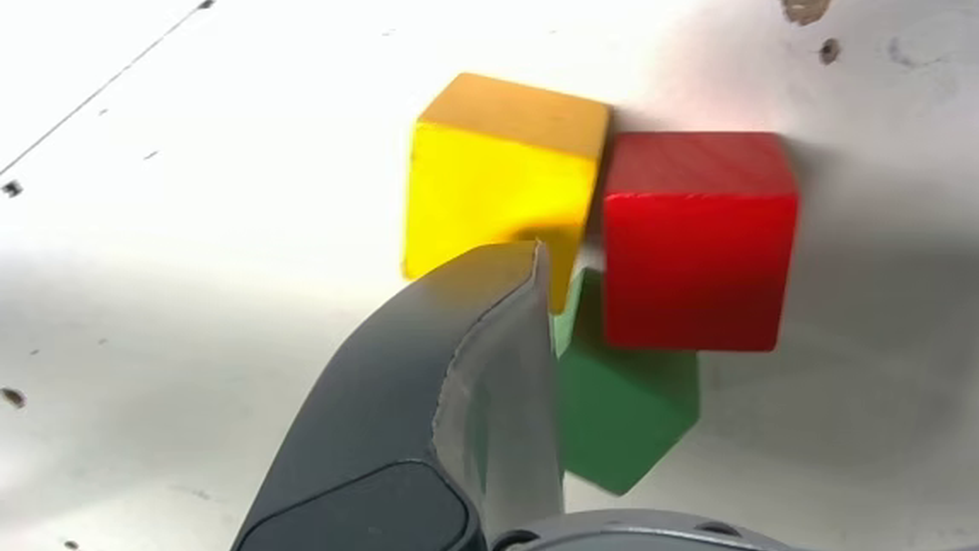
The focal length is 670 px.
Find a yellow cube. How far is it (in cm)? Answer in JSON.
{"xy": [503, 181], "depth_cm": 14.0}
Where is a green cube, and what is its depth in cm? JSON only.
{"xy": [623, 405], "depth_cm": 16.9}
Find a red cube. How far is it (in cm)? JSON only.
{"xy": [701, 237], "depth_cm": 14.0}
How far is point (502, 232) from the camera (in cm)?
14.7
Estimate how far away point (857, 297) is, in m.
0.187
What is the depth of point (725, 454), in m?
0.228
